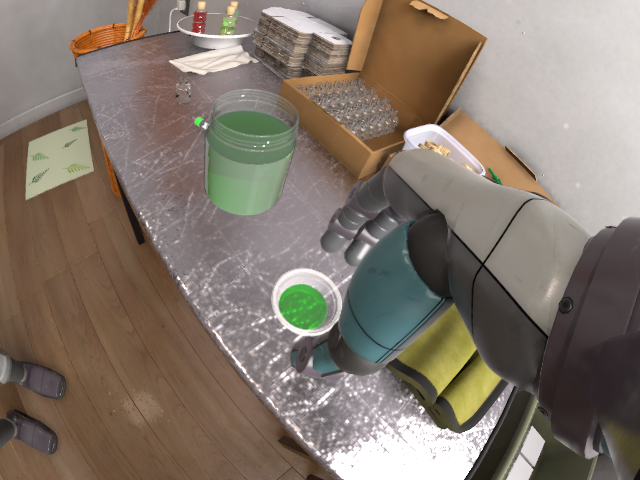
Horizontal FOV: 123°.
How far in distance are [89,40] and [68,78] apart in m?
0.996

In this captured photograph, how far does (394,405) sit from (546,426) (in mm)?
557

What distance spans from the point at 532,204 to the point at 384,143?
452 millimetres

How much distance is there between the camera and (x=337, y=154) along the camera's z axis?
0.420 metres

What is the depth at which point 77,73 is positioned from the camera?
1.196 m

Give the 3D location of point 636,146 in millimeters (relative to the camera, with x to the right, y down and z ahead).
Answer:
(468, -138, 243)

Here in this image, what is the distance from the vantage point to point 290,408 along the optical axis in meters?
0.227

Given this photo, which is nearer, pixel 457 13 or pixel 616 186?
pixel 616 186

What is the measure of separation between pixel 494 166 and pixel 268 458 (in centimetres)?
98.3

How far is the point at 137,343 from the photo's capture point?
2.710ft

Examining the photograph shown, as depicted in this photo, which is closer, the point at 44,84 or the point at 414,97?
the point at 414,97

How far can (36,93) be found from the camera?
1048 mm

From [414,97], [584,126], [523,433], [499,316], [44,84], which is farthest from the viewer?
[44,84]

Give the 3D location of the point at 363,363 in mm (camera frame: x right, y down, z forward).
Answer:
(18, 52, 116)

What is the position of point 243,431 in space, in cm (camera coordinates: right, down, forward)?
(-24.1, 60.4, 78.3)

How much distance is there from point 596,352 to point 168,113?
0.499 metres

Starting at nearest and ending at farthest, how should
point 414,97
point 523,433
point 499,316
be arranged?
point 499,316, point 523,433, point 414,97

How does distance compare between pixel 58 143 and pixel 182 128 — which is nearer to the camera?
pixel 182 128

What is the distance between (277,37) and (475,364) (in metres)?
0.621

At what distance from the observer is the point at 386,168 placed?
0.502 feet

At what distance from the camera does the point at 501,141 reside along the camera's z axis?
421 millimetres

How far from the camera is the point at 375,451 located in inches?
8.71

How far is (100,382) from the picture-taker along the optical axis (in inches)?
27.82
